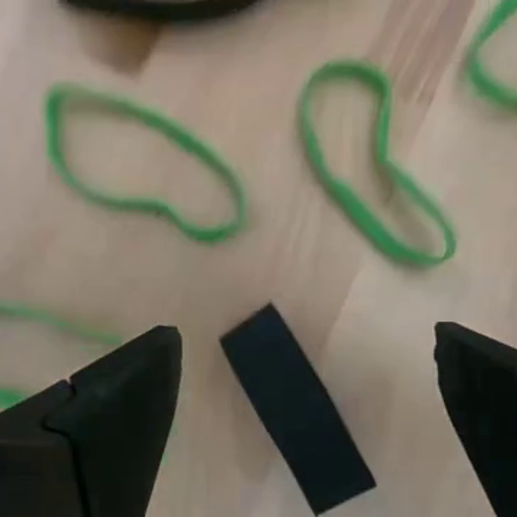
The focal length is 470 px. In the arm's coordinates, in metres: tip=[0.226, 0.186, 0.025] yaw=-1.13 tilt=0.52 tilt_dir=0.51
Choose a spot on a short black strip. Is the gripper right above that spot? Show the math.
Short black strip: at (289, 410)
Going straight down, the gripper lands at: (301, 339)
Error right in the picture ≈ -0.004 m
Error up in the picture ≈ -0.021 m
Picture right, in the arm's axes = (cos(yaw), sin(yaw)) = (cos(-1.13), sin(-1.13)) = (0.427, -0.904)
Picture up, in the arm's axes = (-sin(yaw), cos(yaw)) = (0.904, 0.427)
Move = error right × picture right + error up × picture up = -0.004 × (0.427, -0.904) + (-0.021) × (0.904, 0.427) = (-0.021, -0.005) m
Goal = tip + move = (0.226, 0.186) + (-0.021, -0.005) = (0.205, 0.181) m
Length of the move = √((-0.021)² + (-0.005)²) = 0.022 m
Lined up (within 0.02 m)? 0.022 ≥ 0.02, so no
